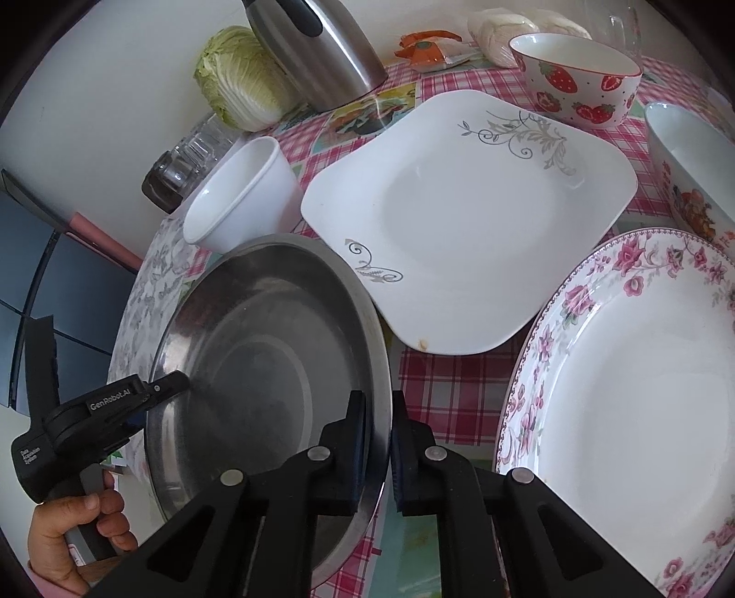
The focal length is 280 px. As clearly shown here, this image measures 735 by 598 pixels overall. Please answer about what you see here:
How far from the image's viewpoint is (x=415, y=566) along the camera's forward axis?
96 mm

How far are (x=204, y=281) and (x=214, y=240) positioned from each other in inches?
1.41

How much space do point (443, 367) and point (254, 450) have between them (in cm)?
12.9

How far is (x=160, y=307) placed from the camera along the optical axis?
1.035 feet

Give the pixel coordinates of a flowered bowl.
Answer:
(689, 161)

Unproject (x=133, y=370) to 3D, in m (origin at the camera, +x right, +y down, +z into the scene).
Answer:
(-0.362, 0.069, 0.310)

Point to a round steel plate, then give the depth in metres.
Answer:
(257,359), 0.181 metres

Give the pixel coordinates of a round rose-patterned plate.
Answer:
(643, 391)

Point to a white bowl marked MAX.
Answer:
[239,193]

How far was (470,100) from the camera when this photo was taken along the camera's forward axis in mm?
154

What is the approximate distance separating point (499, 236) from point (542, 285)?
48mm

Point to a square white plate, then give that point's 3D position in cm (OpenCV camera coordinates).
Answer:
[459, 221], at (5.0, -5.9, 14.9)

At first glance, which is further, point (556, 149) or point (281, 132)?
point (281, 132)

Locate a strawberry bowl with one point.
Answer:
(573, 77)

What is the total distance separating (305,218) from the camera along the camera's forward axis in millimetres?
168

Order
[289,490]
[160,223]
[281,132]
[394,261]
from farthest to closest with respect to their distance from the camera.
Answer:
1. [160,223]
2. [281,132]
3. [394,261]
4. [289,490]

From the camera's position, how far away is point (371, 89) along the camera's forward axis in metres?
0.285

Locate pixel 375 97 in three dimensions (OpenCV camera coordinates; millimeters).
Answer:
(3, -281, 268)

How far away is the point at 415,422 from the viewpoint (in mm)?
96

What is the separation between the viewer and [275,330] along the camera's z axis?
7.10 inches

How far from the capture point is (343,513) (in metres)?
0.066

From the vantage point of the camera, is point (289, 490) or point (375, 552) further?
point (375, 552)

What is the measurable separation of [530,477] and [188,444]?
0.796ft
